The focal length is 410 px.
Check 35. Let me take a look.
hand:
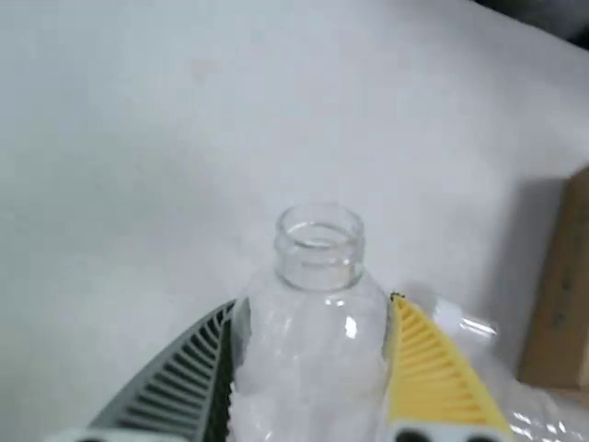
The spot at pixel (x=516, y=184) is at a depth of 29 centimeters.
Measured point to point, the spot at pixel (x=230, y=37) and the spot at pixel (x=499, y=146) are 21 centimeters apart.
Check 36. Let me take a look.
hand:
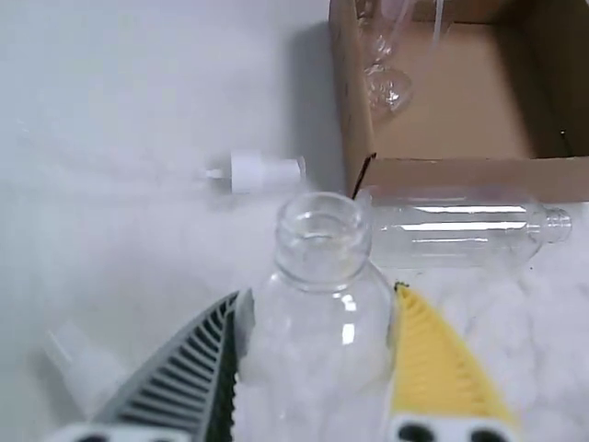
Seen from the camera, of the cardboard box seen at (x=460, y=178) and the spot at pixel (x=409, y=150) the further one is the spot at pixel (x=409, y=150).
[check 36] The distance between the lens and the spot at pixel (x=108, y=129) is 25 centimeters.
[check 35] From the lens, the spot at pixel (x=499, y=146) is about 29 centimeters away.
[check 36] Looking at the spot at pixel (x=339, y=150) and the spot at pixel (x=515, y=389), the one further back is the spot at pixel (x=339, y=150).
